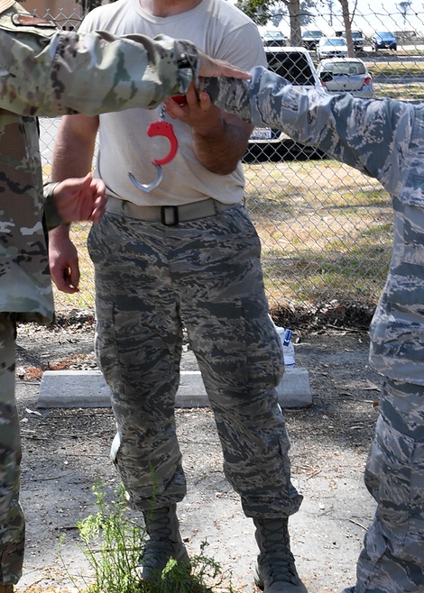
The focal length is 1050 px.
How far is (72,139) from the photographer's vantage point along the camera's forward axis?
3.51 meters

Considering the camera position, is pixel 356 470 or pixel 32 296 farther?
pixel 356 470

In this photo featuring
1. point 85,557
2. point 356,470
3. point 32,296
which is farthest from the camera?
point 356,470

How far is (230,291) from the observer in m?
3.38

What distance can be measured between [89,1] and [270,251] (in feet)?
125

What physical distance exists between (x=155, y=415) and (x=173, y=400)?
0.27 feet

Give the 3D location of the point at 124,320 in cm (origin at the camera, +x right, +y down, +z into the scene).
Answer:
(-28, 8, 344)

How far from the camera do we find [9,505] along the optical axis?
2.95 m

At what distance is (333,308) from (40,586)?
3652mm

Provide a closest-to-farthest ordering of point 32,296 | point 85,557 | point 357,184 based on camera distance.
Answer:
1. point 32,296
2. point 85,557
3. point 357,184

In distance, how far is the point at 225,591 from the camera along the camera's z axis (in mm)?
3751

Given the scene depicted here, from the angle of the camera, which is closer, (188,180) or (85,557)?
(188,180)

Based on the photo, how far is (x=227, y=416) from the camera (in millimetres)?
3516

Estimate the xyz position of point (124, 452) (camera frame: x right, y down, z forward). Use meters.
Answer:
(-0.30, 0.54, 3.61)

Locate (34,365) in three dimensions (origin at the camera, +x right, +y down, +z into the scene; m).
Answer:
(-1.05, 0.41, 6.26)

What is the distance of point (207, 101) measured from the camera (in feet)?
9.69

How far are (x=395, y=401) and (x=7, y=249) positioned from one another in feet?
3.72

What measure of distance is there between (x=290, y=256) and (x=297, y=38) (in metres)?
4.07

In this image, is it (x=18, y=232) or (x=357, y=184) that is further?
(x=357, y=184)

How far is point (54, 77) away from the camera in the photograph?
2.51 m

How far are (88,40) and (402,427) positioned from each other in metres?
1.30

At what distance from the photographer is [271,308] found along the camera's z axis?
22.9 feet

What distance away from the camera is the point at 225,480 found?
4750 mm
